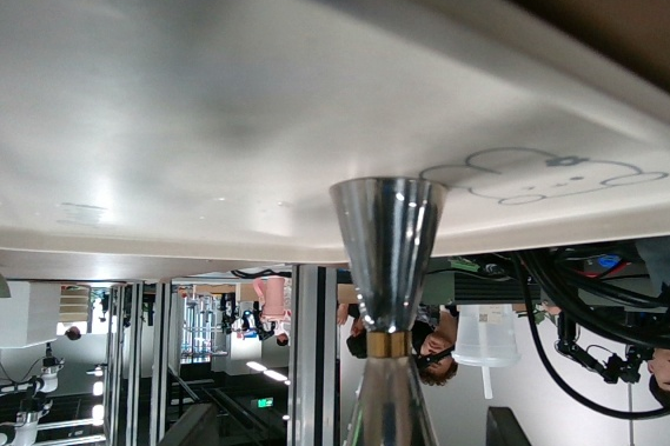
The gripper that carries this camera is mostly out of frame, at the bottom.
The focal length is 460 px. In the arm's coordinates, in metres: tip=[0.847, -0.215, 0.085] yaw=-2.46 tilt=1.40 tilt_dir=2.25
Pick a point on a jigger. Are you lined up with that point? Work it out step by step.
Jigger: pixel (389, 267)
Spot straight below the gripper: (350, 198)
Error right in the picture: about 0.014 m
Error up in the picture: about 0.021 m, after correcting for the viewing angle (in raw pixels, the point is below the landing spot)
Picture right, in the arm's axes = (cos(yaw), sin(yaw)) = (cos(-2.46), sin(-2.46)) = (-0.777, -0.630)
Picture up, in the arm's axes = (-sin(yaw), cos(yaw)) = (0.630, -0.777)
Move = error right * picture right + error up * picture up = 0.014 * (-0.777, -0.630) + 0.021 * (0.630, -0.777) = (0.002, -0.025) m
Target = tip + move = (0.847, -0.215) + (0.002, -0.025) = (0.849, -0.240) m
Length of the move = sqrt(0.002^2 + (-0.025)^2) = 0.025 m
Lined up (within 0.02 m)? 0.025 >= 0.02, so no
